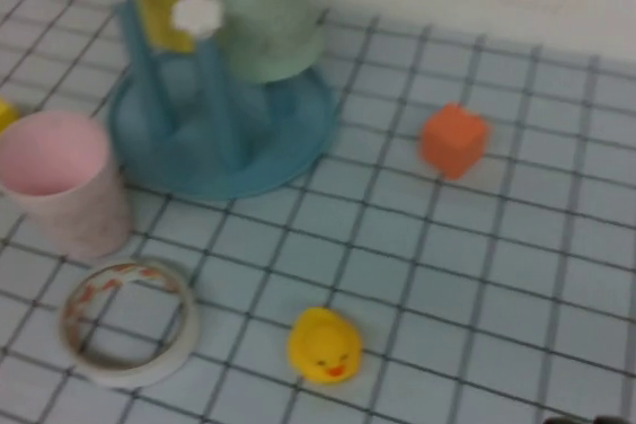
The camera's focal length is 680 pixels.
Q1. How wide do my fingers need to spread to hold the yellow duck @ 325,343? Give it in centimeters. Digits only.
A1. 4.7

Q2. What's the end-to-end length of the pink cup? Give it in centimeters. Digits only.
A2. 10.8

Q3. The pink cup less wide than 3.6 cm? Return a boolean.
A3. false

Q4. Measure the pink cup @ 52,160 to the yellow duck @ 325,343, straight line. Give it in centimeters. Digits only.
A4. 23.2

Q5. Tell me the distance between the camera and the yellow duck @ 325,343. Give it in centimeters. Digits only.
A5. 41.6

